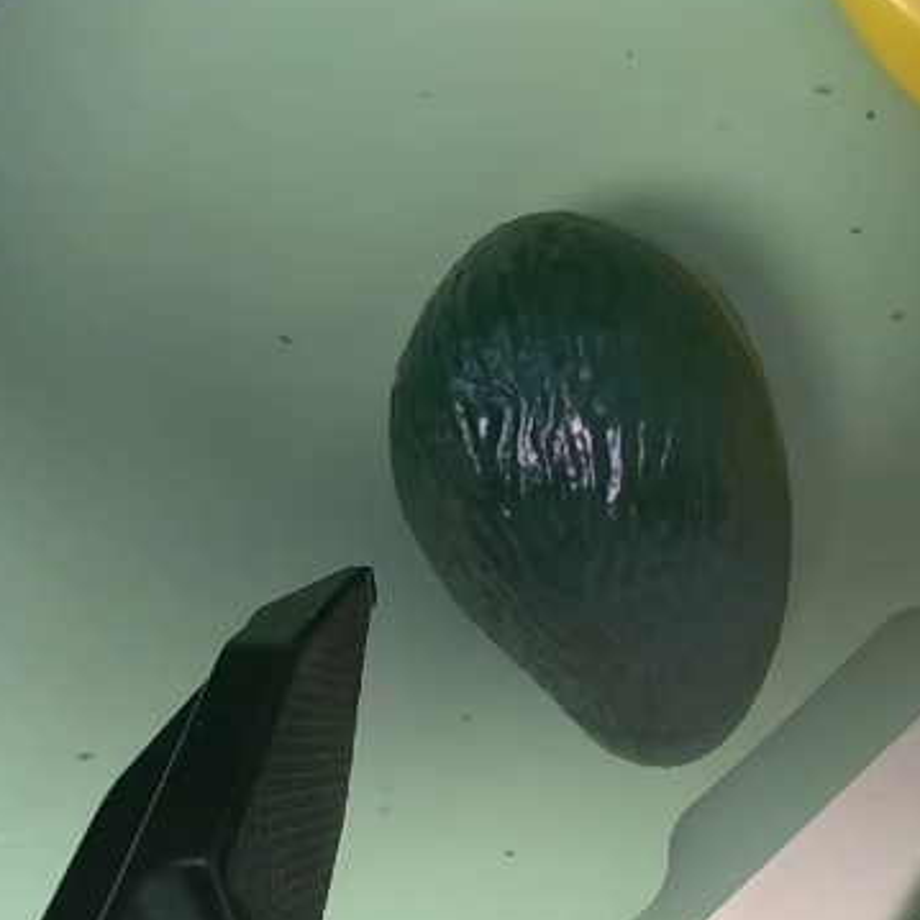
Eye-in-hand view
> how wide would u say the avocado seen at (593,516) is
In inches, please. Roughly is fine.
That'd be about 3 in.
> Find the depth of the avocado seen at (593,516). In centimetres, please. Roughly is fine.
Close to 14 cm.
